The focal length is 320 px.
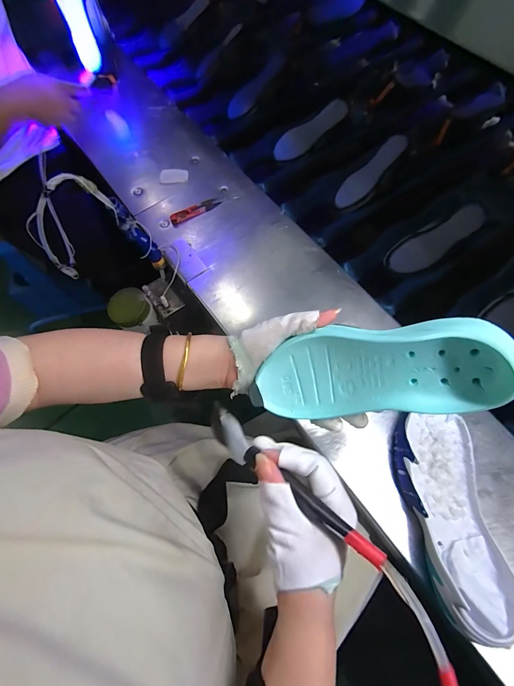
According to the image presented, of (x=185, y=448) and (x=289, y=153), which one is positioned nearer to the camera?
(x=185, y=448)

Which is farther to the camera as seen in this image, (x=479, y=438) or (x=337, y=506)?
(x=479, y=438)

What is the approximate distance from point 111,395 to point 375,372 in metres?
0.257

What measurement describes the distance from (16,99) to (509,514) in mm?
1045

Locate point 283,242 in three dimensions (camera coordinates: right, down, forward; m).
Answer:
(0.048, -0.180, 0.571)

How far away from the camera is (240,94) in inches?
29.95

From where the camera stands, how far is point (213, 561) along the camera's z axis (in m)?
0.271

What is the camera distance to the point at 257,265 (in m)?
0.553

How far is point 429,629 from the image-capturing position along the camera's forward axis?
192mm

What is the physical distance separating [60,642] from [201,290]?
453 millimetres

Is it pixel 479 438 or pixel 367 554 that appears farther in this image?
pixel 479 438

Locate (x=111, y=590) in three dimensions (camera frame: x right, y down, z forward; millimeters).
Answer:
(-84, 143, 183)

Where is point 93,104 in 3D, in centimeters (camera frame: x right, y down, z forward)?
(-37.3, -54.4, 72.4)

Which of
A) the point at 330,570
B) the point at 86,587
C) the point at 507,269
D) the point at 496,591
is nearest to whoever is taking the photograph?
the point at 86,587

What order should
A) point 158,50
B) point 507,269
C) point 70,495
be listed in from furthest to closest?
point 158,50
point 507,269
point 70,495

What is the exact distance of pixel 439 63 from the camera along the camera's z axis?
0.896 m

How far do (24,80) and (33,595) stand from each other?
80.6 centimetres

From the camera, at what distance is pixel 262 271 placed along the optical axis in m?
0.548

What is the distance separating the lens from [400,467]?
414 mm

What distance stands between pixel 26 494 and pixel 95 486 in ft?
0.130

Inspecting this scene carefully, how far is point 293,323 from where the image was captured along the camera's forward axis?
28.7 cm

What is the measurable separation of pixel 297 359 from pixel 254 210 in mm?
400

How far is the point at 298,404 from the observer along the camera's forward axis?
312 mm
